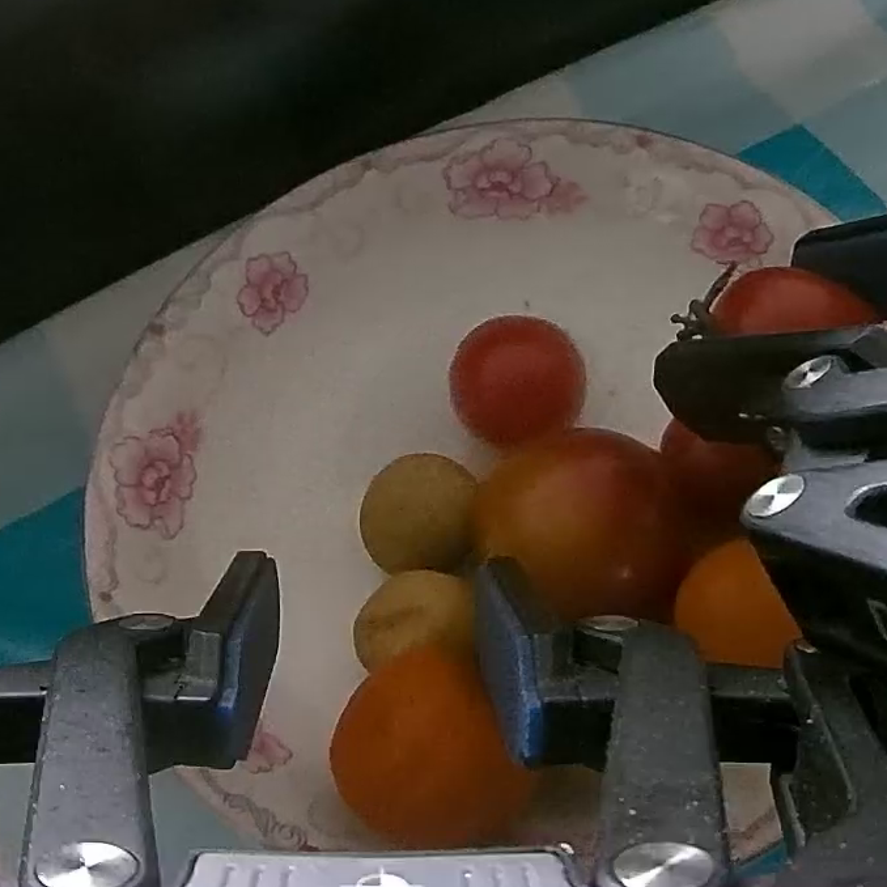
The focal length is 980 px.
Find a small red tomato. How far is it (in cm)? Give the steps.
Location: (517, 376)
Edges: (450, 392), (583, 365)
Size in pixels = sqrt((583 - 450)^2 + (392 - 365)^2) = 136 px
Physical size ≈ 2.8 cm
Distance = focal length * physical size / size in pixels = 980 * 2.8 / 136 = 20.2 cm
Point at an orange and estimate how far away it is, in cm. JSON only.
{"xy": [423, 765], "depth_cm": 14.7}
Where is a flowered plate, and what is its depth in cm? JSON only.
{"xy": [292, 364], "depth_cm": 23.6}
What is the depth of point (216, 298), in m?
0.233
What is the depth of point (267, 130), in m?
0.254
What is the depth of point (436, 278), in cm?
24.3
